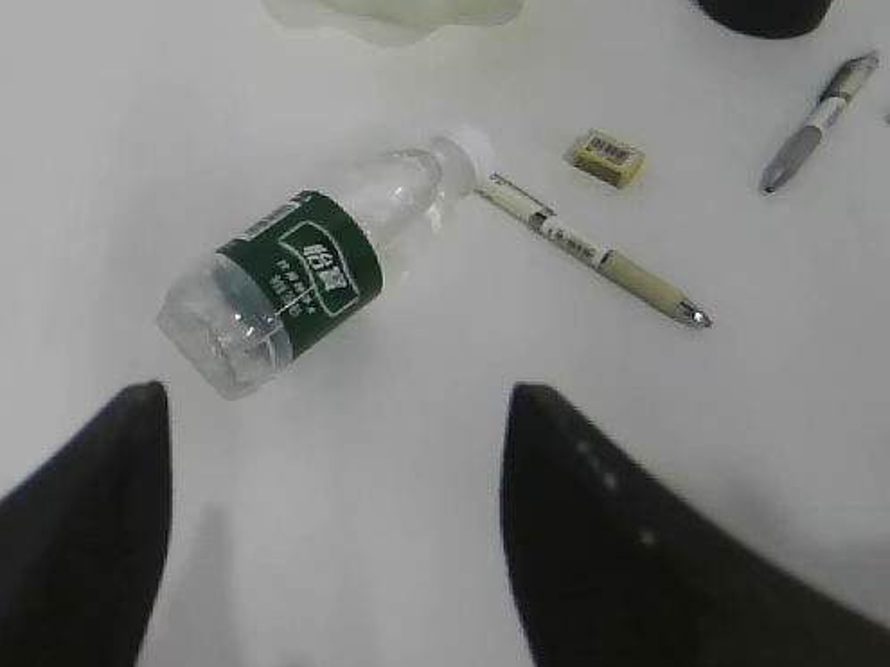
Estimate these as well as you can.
Answer false or true: the yellow eraser is to the left of the bottle at 320,256.
false
Suppose the image were accidentally flipped horizontally. Would the yellow eraser then show up to the left or right of the bottle at 320,256?
left
